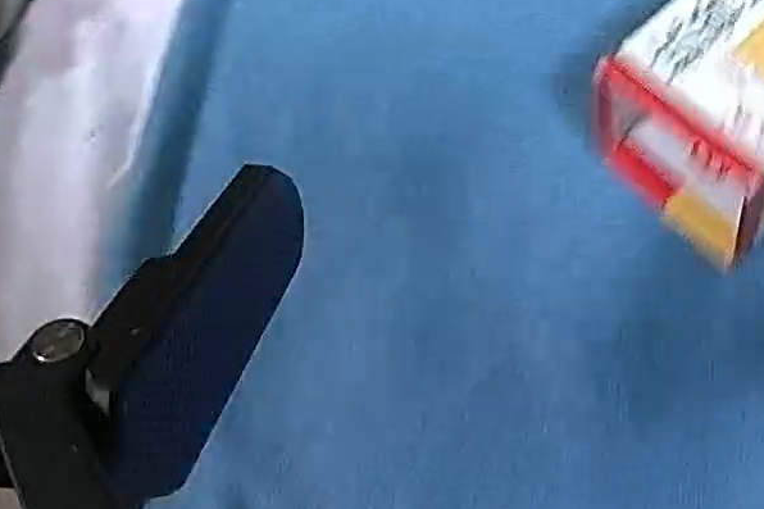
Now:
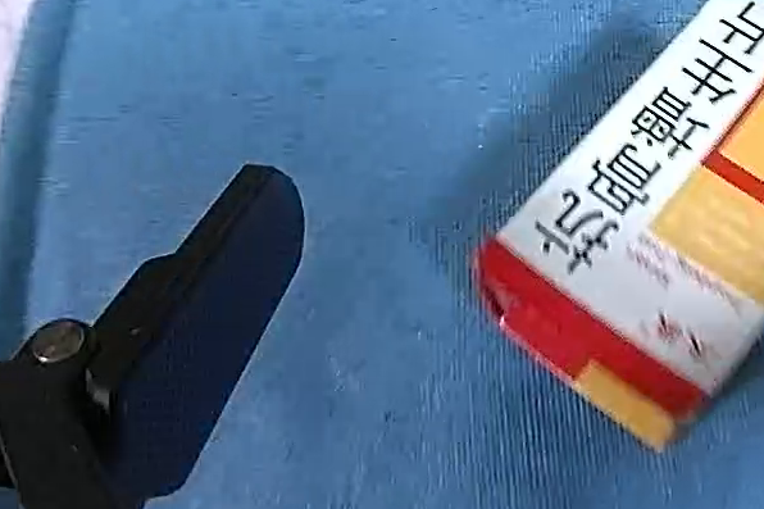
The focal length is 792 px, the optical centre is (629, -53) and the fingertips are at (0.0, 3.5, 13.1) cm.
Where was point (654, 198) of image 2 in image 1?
[739, 29]
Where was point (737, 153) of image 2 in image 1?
out of view
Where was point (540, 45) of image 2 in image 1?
out of view
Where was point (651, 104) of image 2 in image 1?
out of view
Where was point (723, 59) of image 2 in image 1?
out of view
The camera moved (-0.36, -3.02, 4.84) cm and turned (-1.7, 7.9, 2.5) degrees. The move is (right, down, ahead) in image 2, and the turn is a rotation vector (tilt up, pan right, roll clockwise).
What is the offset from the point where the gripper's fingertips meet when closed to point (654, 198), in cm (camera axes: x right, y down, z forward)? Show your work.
Same point in image 1: (739, 29)
Lens distortion: small
Without the rotation = (739, 29) rotated by (1.7, -7.9, -2.5) degrees = (632, 2)
Disparity in y = 2 - 198 = -196 px
Pixels from centre = 2 - (-53) = 55 px
Depth = (focal length * move down - pixels from centre * move ahead) / disparity = (792 * (-3.02) - 55 * 4.84) / (-196) = (-2391.84 - 266.2) / (-196) = -2658.04 / (-196) = 13.6 cm
Right of the camera: about 0.4 cm
Down from the camera: about 4.5 cm
From the fingertips = (right, down, depth) - fingertips = (0.4, 4.5, 13.6) - (0.0, 3.5, 13.1) = (0.4, 1.0, 0.5) cm
If I closed now, would that point be between the fingertips? maybe
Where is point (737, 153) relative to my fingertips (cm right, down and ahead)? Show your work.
Same point in image 1: out of view, so can't triangulate
Depth by eye: about 13.6 cm
Right of the camera = (x - centre x) * depth / focal length = (737 - 629) * 13.6 / 792 = 1.9 cm
Down from the camera = (y - centre y) * depth / focal length = (153 - (-53)) * 13.6 / 792 = 3.5 cm
From the fingertips = (right, down, depth) - fingertips = (1.9, 3.5, 13.6) - (0.0, 3.5, 13.1) = (1.9, 0.0, 0.5) cm
If I closed now, would that point be between the fingertips? yes
